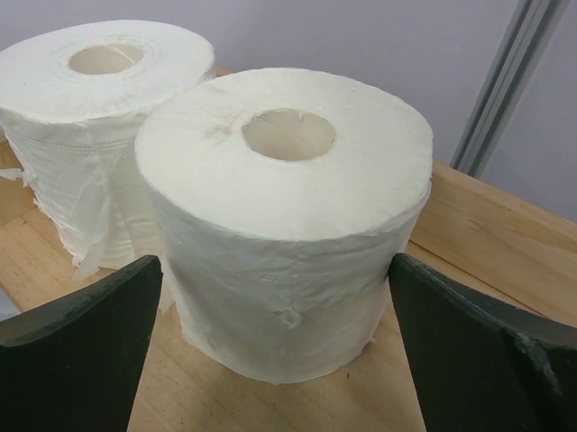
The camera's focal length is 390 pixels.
Between pixel (19, 187) and pixel (399, 395), the object deeper in the scene is pixel (19, 187).
Pixel (220, 314) sits 5.7 inches from the camera.
The top tier at pixel (511, 234) lies at a distance from pixel (399, 395) of about 3.9 inches.
Pixel (8, 107) lies at roughly 6.1 inches from the camera.
The scene depth at the top tier at pixel (511, 234) is 7.9 inches.
Of pixel (218, 122) and pixel (531, 302), the more remote from the camera is pixel (531, 302).
The distance from the camera to pixel (197, 74) is 7.1 inches.
